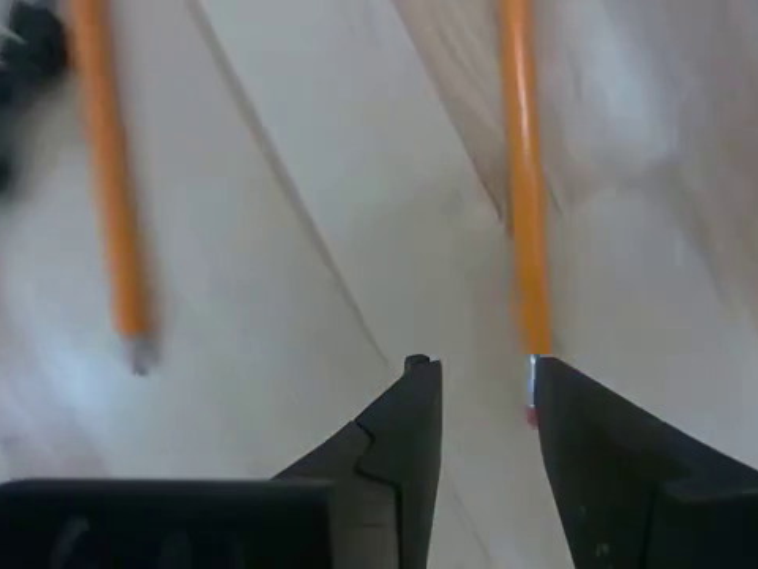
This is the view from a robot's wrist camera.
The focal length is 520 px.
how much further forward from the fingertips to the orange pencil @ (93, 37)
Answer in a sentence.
Only counting the approach direction, the orange pencil @ (93, 37) is forward of the fingertip plane by 4.9 cm.
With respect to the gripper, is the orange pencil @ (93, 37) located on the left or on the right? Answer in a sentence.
Relative to the end effector, the orange pencil @ (93, 37) falls on the left.
